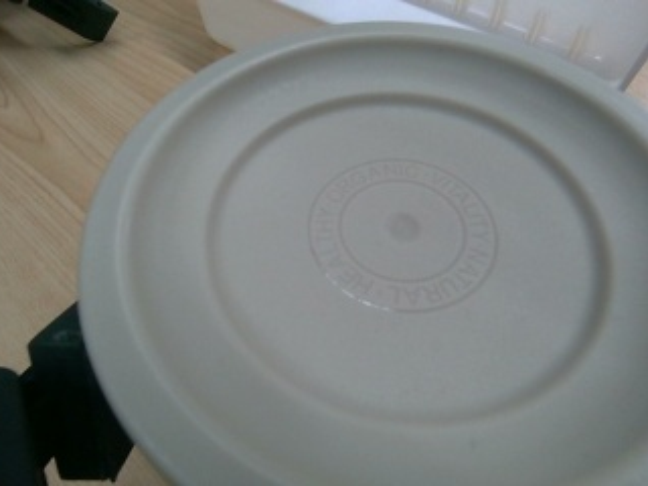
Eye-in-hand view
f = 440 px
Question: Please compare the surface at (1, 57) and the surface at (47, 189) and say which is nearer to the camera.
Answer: the surface at (47, 189)

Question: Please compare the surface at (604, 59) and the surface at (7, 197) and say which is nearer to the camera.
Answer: the surface at (7, 197)

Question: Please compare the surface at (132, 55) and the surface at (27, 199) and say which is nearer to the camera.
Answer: the surface at (27, 199)

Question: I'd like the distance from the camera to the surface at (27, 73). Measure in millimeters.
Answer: about 253 mm

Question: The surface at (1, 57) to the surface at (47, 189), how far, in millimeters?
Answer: about 125 mm

